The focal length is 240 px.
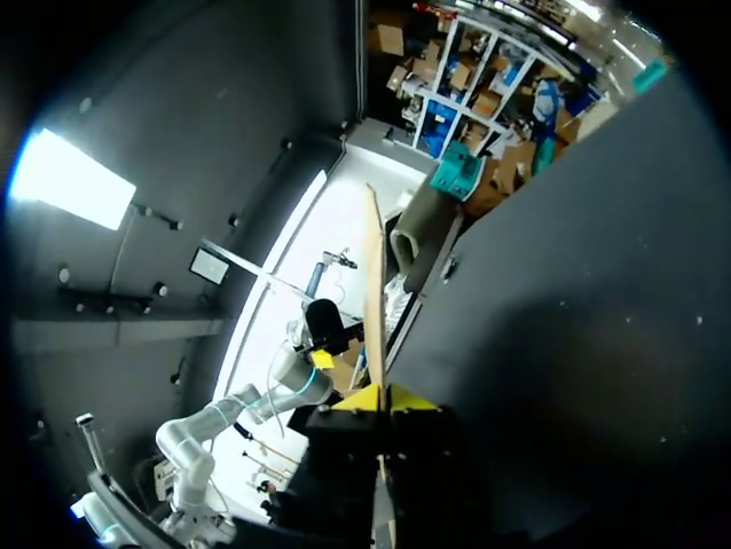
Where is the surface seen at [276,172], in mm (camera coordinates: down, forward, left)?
(-1655, 3449, 1442)

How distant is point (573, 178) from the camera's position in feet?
0.72

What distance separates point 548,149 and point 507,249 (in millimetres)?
1569

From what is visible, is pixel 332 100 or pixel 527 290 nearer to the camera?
pixel 527 290

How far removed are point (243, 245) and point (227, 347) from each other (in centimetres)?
159.3

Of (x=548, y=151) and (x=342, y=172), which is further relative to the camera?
(x=342, y=172)

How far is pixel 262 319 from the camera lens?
324.1cm

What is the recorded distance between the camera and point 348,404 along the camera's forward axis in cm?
8.8

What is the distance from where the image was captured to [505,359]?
231 millimetres

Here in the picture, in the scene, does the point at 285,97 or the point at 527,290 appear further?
the point at 285,97

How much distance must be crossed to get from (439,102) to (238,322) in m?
3.76

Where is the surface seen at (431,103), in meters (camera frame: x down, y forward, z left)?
(-2.047, 2.245, -0.729)

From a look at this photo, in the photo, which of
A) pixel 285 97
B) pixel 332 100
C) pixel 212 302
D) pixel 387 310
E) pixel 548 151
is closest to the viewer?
pixel 548 151

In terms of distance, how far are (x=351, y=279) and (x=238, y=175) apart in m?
2.11

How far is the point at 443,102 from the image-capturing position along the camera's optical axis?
2109 millimetres

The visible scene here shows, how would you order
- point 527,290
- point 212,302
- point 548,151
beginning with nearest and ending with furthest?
point 527,290, point 548,151, point 212,302

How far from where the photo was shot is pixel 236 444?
2.80 metres

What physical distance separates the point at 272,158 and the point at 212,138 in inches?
50.26

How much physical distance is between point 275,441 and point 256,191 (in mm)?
3689

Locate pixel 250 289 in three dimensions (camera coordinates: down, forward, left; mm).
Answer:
(197, 3299, 1725)

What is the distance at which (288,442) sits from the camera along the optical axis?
269.6 cm

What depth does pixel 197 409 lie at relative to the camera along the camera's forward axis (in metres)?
2.96

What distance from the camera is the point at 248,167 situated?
2736mm
